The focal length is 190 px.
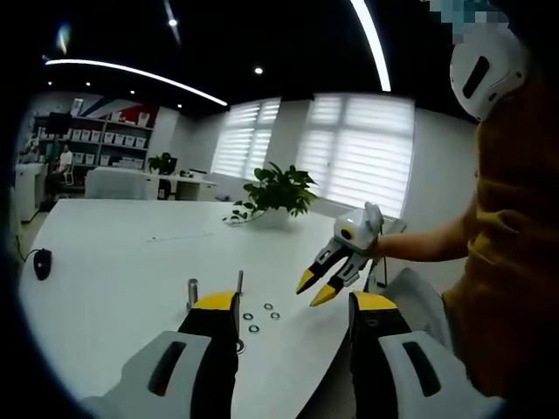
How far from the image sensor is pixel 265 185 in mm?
1048

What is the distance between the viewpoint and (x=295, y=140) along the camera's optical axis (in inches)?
110.99

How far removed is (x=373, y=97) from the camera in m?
2.086

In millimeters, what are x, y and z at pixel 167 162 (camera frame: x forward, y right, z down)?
(2879, -2258, -960)

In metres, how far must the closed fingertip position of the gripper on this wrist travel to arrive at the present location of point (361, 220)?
0.215

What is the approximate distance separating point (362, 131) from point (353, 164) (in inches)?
20.40

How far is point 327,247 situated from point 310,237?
26.41 inches

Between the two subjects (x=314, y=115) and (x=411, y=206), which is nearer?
(x=411, y=206)

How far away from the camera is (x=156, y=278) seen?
1.054 ft

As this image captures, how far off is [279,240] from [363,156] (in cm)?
197.5

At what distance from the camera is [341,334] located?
28.9cm

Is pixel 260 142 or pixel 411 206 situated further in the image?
pixel 260 142

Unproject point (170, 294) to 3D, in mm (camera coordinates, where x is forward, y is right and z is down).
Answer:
(289, -231, 164)

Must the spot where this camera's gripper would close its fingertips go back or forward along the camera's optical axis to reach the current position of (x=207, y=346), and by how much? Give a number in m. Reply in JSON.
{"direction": "back", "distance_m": 0.065}

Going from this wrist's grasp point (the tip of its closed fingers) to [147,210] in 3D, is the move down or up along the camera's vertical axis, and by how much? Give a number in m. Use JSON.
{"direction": "up", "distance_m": 0.070}

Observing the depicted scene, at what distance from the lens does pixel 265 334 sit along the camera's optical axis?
265 millimetres

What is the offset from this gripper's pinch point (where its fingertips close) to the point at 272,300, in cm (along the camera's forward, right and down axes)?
(25.9, -3.4, 13.7)

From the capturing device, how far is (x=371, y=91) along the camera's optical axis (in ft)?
6.843

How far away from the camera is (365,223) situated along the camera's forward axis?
0.931 ft

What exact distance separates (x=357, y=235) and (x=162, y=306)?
37.2 cm

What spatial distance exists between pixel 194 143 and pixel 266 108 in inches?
104.83

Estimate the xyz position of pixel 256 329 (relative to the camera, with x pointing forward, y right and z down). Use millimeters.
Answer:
(273, -52, 205)

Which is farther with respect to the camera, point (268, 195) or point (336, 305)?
point (268, 195)

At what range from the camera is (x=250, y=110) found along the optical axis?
346.8 centimetres

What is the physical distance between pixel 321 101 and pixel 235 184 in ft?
7.416

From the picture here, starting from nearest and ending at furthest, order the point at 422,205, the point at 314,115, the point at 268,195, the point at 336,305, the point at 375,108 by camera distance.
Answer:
the point at 336,305, the point at 268,195, the point at 422,205, the point at 375,108, the point at 314,115

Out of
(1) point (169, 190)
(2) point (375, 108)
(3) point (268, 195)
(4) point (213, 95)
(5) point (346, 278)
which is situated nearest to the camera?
(5) point (346, 278)
